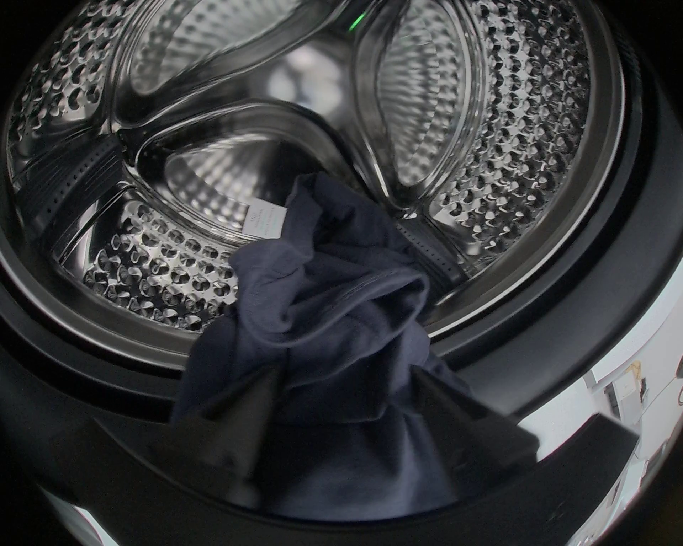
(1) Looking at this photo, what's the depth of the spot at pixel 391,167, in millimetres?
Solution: 250 millimetres
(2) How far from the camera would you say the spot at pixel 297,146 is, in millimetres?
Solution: 201 millimetres
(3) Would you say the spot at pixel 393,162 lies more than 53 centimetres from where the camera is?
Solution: nope
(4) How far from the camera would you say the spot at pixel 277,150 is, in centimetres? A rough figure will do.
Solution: 20 centimetres
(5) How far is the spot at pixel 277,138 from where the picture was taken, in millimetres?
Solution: 187 millimetres
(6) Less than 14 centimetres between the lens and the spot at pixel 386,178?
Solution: nope
